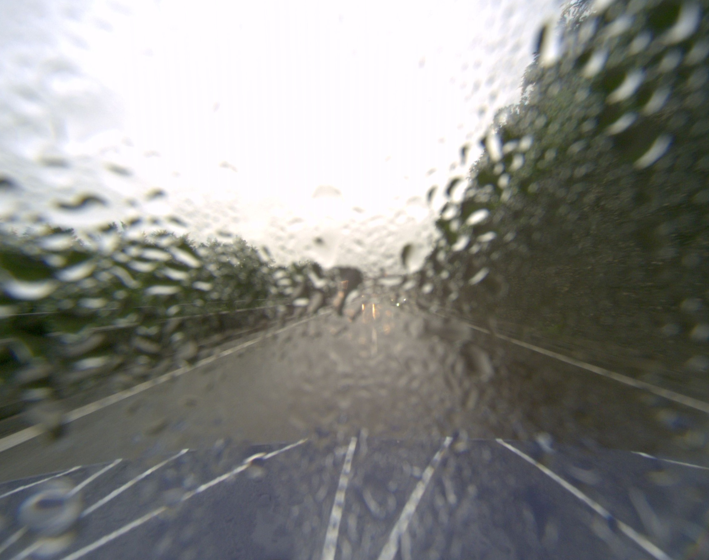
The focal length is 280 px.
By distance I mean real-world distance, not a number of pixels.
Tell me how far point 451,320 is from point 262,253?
103ft

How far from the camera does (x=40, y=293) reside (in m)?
8.67

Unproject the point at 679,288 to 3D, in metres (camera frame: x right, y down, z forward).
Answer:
(6.27, 0.19, 5.45)

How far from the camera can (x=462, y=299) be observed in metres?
18.4

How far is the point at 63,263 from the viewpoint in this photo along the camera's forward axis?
21.8 metres

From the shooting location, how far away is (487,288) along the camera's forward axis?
47.7 feet

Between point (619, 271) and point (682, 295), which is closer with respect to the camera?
point (682, 295)

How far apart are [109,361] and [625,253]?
11.9 metres

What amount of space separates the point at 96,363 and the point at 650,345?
11089 mm

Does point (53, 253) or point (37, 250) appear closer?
point (37, 250)

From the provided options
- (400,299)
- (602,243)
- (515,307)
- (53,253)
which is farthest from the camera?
(400,299)

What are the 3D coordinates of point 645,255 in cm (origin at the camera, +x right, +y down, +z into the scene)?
(650, -53, 634)

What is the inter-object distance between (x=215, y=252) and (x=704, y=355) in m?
37.6

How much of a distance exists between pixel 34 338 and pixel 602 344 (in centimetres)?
1583

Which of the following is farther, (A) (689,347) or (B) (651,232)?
(B) (651,232)

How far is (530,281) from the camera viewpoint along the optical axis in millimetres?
10768

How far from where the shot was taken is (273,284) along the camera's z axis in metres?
39.2

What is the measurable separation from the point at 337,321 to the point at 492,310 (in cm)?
1295

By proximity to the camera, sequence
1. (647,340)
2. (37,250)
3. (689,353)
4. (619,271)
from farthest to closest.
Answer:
(37,250)
(619,271)
(647,340)
(689,353)

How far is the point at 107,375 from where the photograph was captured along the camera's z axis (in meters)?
5.35

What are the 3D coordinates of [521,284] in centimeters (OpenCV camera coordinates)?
(671, 20, 1135)

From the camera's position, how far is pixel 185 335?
8112 millimetres

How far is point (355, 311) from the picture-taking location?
2166mm
